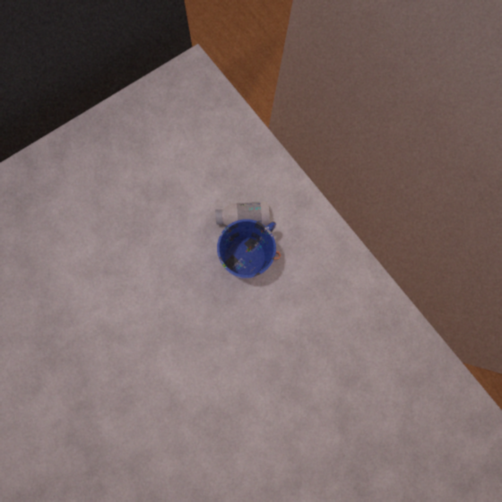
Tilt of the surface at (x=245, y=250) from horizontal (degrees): 0
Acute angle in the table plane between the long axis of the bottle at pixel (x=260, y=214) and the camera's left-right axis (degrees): 5
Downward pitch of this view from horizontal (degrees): 80
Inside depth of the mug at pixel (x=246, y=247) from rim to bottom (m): 0.099
